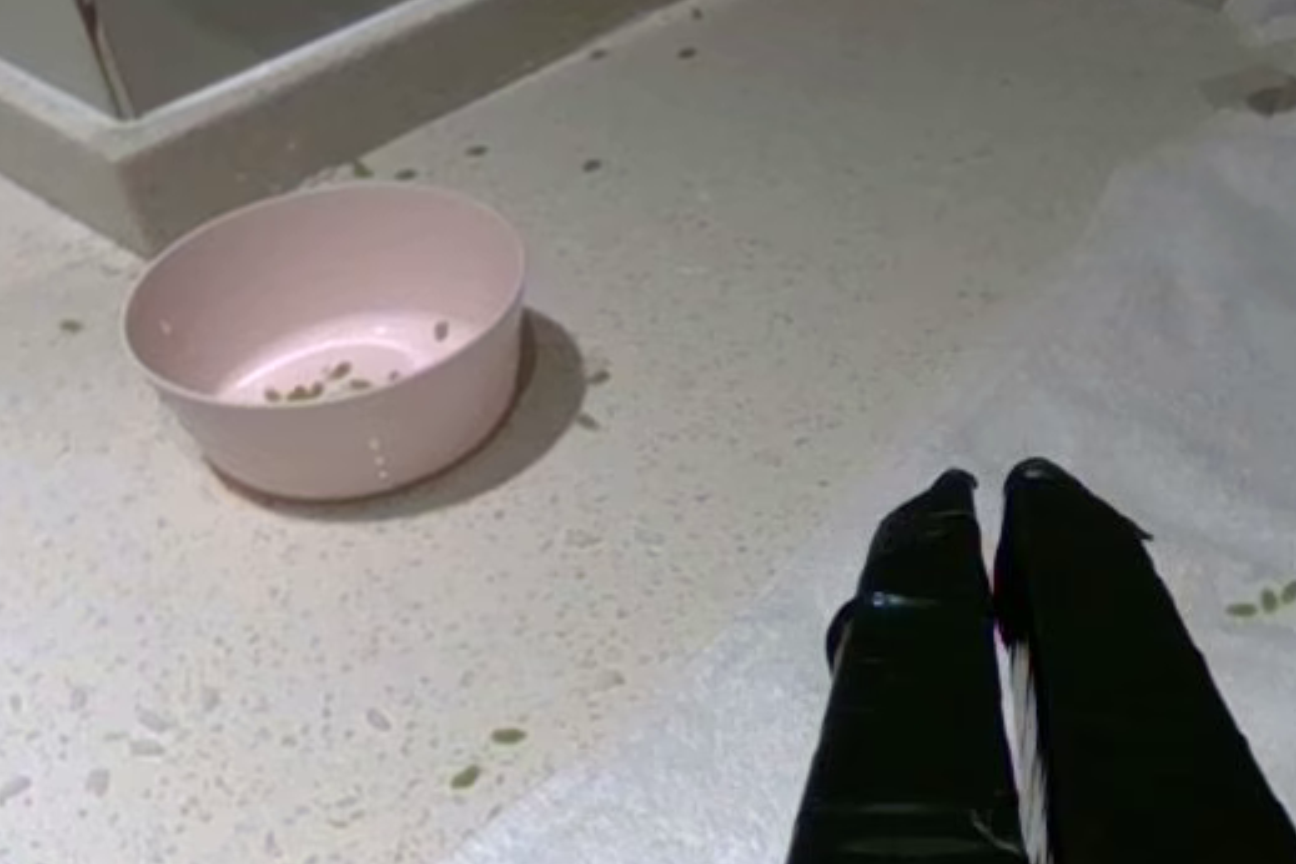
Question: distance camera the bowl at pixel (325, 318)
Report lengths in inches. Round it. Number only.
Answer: 21

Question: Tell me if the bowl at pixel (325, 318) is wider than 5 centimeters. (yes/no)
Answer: yes

